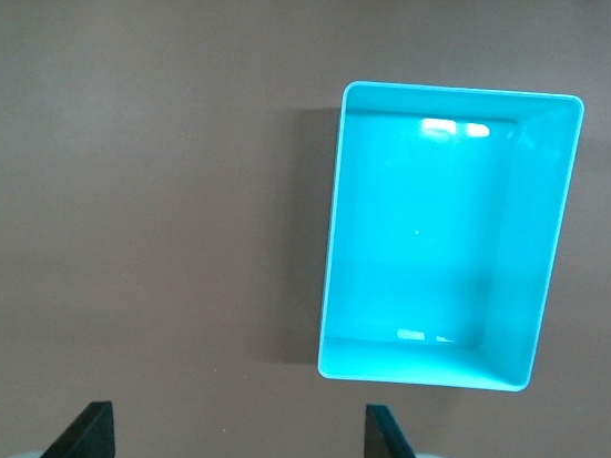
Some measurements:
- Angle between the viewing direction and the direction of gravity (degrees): 8 degrees
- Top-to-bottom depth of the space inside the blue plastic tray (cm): 10.3 cm
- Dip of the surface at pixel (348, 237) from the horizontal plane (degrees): 1 degree
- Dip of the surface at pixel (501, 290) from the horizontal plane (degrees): 88 degrees
